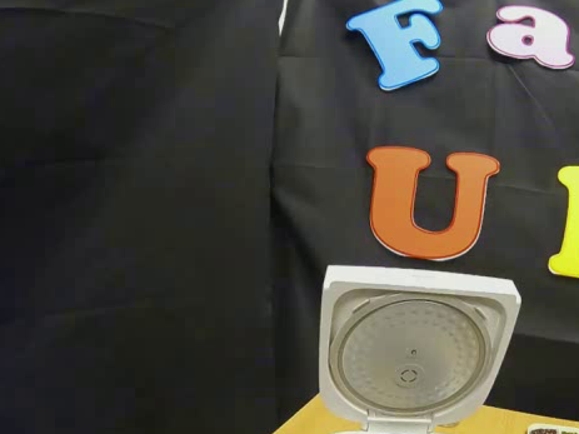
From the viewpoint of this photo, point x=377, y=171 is 37 in away.
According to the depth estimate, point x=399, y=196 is 36 in from the camera.
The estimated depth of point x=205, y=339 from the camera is 33 in.
